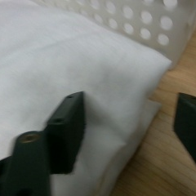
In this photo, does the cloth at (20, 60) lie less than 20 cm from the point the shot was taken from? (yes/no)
Yes.
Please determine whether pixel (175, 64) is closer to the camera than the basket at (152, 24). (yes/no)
No.
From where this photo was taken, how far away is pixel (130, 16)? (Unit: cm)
Roughly 13.7 cm.
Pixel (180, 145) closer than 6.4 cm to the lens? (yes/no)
No.
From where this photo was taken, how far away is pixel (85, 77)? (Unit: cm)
Roughly 9.8 cm.
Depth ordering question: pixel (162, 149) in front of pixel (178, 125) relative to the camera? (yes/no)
No.
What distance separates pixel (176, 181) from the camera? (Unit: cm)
Roughly 11.9 cm.
